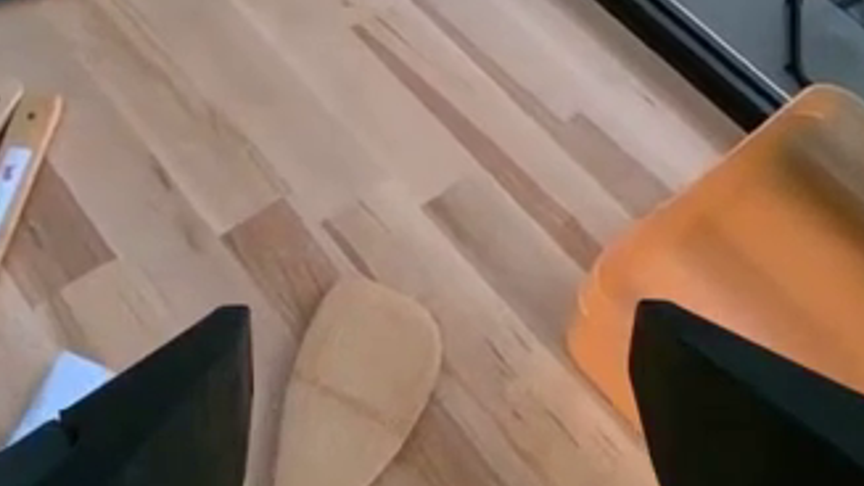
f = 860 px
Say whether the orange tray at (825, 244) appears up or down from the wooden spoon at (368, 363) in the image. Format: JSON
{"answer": "up"}
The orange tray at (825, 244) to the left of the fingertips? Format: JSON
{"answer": false}
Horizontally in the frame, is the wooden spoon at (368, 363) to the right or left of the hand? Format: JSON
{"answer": "left"}
